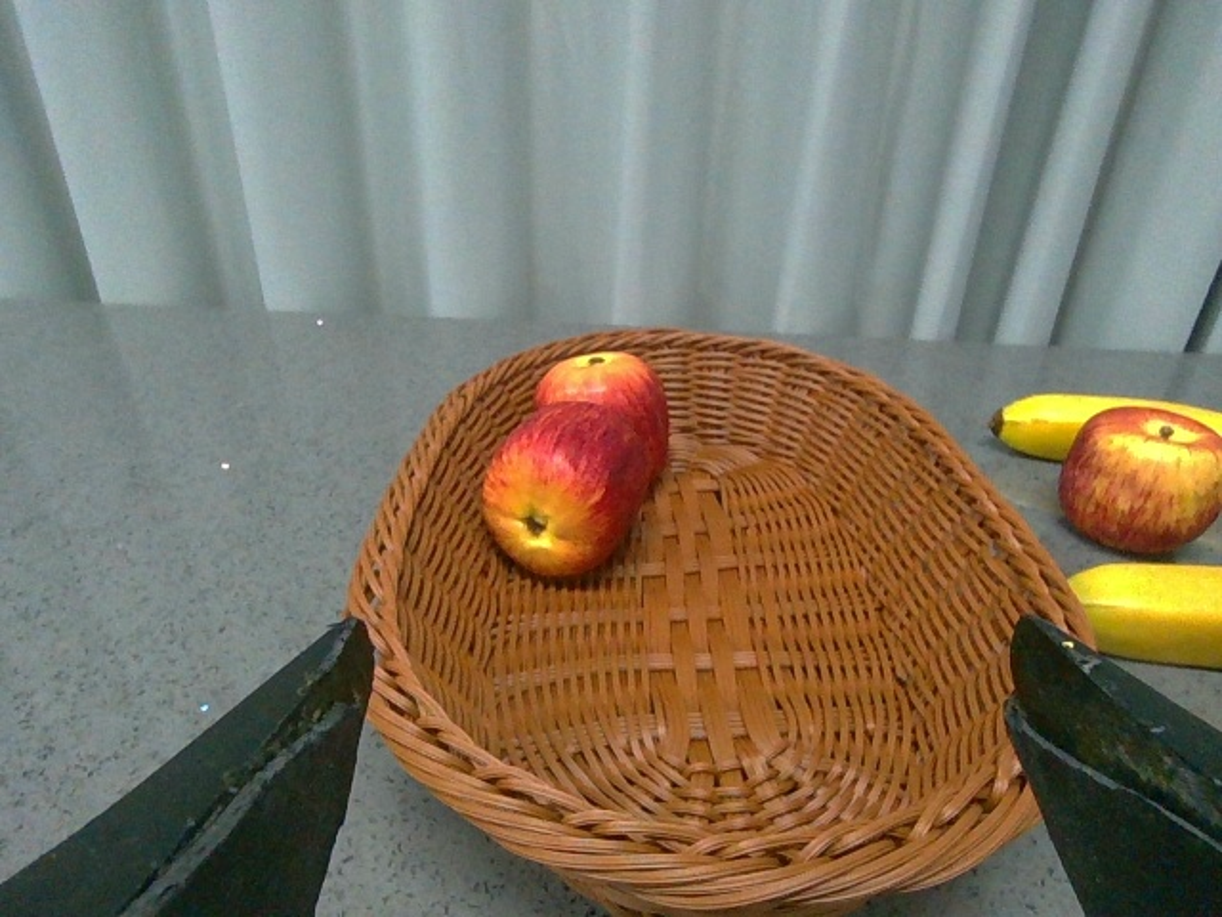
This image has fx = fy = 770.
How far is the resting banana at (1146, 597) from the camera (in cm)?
31.8
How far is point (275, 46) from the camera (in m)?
0.576
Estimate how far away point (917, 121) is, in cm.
59.7
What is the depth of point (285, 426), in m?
0.478
